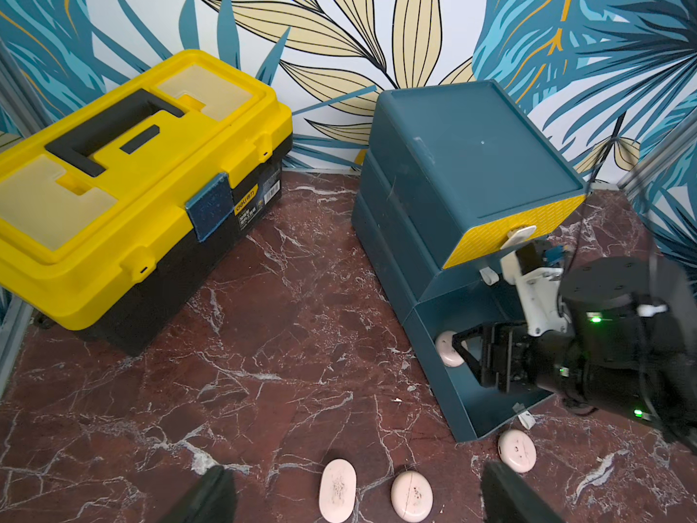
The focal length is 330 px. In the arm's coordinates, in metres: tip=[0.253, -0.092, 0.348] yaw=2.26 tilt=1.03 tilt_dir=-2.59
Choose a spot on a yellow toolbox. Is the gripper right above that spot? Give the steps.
Yellow toolbox: pixel (70, 218)
Going straight down, the gripper lands at: (294, 496)
Gap right in the picture ≈ -0.229 m
Gap up in the picture ≈ 0.200 m
Picture right, in the arm's axes = (cos(yaw), sin(yaw)) = (cos(2.26), sin(2.26)) = (-0.636, 0.772)
Picture up, in the arm's axes = (-sin(yaw), cos(yaw)) = (-0.772, -0.636)
Move = gap right × picture right + gap up × picture up = -0.229 × (-0.636, 0.772) + 0.200 × (-0.772, -0.636) = (-0.009, -0.304) m
New position = tip + move = (0.253, -0.092) + (-0.009, -0.304) = (0.244, -0.396) m
Length of the move = √((-0.009)² + (-0.304)²) = 0.304 m
Lined up (within 0.02 m)? 0.304 ≥ 0.02, so no
